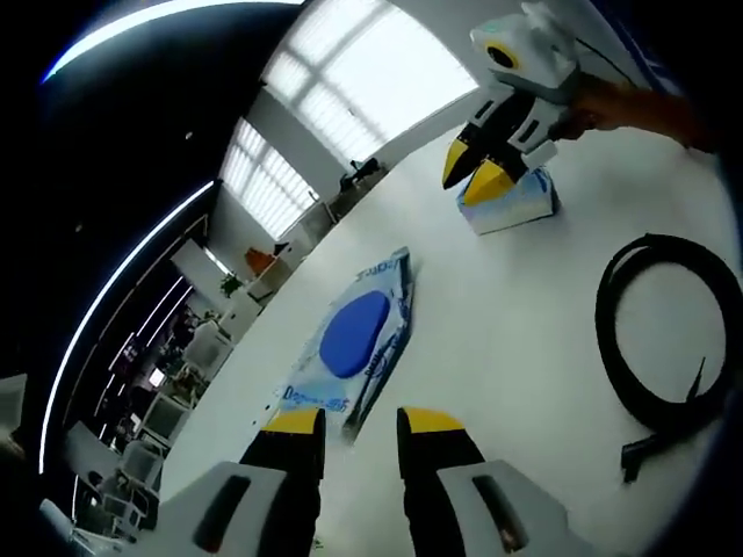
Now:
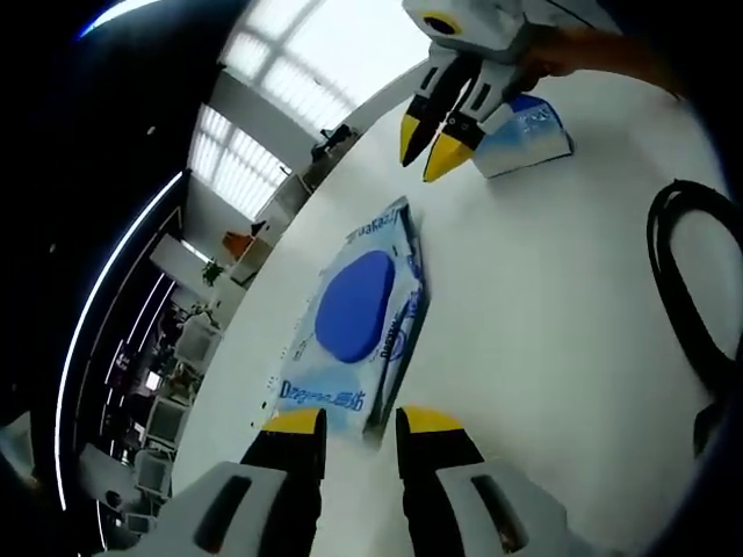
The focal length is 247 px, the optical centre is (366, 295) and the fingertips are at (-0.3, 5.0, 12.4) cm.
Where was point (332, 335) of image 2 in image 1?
[332, 355]
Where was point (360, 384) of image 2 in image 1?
[346, 393]
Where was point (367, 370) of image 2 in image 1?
[354, 384]
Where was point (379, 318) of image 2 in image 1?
[370, 345]
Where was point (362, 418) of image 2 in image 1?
[343, 418]
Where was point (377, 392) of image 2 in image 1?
[358, 400]
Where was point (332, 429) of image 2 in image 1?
[329, 430]
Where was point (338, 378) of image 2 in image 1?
[331, 388]
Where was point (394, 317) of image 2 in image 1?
[381, 345]
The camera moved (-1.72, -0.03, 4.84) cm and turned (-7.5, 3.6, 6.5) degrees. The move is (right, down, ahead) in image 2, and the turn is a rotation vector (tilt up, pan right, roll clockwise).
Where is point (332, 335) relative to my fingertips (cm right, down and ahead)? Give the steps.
In image 1: (332, 355)
Lens distortion: small
Without the rotation = (332, 355) rotated by (7.5, -3.6, -6.5) degrees = (322, 326)
Disparity in x = 322 - 332 = -10 px
Pixels from centre = 322 - 366 = -44 px
Depth = (focal length × move right - pixels from centre × move ahead) / disparity = (247 × (-1.72) - (-44) × 4.84) / (-10) = (-424.84 - (-212.96)) / (-10) = -211.88 / (-10) = 21.2 cm
Right of the camera ≈ -3.0 cm
Down from the camera ≈ 3.6 cm
Offset = (right, down, depth) - fingertips = (-3.0, 3.6, 21.2) - (-0.3, 5.0, 12.4) = (-2.7, -1.4, 8.8) cm
Is that point where the fingertips would close? no
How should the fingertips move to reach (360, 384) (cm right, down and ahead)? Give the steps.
In image 1: (346, 393)
Lens distortion: too large to triangulate
Depth ≈ 16.2 cm
Right of the camera ≈ -0.4 cm
Down from the camera ≈ 6.2 cm
Offset = (right, down, depth) - fingertips = (-0.4, 6.2, 16.2) - (-0.3, 5.0, 12.4) = (-0.1, 1.2, 3.8) cm
Is that point where the fingertips would close? no
